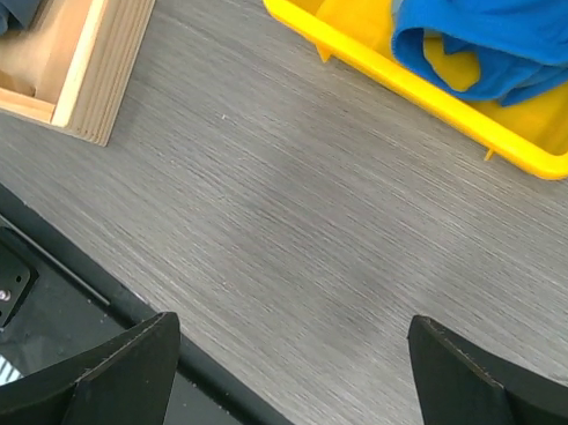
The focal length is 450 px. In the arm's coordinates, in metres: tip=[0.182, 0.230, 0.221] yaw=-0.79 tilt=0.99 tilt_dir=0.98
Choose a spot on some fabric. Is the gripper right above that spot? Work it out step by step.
Fabric: pixel (533, 40)
Spot straight below the gripper: (372, 318)
Error right in the image ≈ 0.105 m
Error up in the image ≈ 0.164 m
Image right, in the arm's axes = (cos(yaw), sin(yaw)) = (cos(-0.79), sin(-0.79)) = (0.704, -0.710)
Image up, in the arm's axes = (-sin(yaw), cos(yaw)) = (0.710, 0.704)
Move = error right × image right + error up × image up = 0.105 × (0.704, -0.710) + 0.164 × (0.710, 0.704) = (0.190, 0.041) m
Target = tip + move = (0.182, 0.230) + (0.190, 0.041) = (0.372, 0.271) m
Distance to move = √(0.190² + 0.041²) = 0.194 m
Lined up (within 0.02 m)? 0.194 ≥ 0.02, so no
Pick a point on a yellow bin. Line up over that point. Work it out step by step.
Yellow bin: pixel (548, 135)
Spot straight below the gripper: (372, 318)
Error right in the image ≈ 0.127 m
Error up in the image ≈ 0.131 m
Image right, in the arm's axes = (cos(yaw), sin(yaw)) = (cos(-0.79), sin(-0.79)) = (0.704, -0.710)
Image up, in the arm's axes = (-sin(yaw), cos(yaw)) = (0.710, 0.704)
Move = error right × image right + error up × image up = 0.127 × (0.704, -0.710) + 0.131 × (0.710, 0.704) = (0.182, 0.002) m
Target = tip + move = (0.182, 0.230) + (0.182, 0.002) = (0.364, 0.232) m
Distance to move = √(0.182² + 0.002²) = 0.182 m
Lined up before moving (within 0.02 m)? 0.182 ≥ 0.02, so no
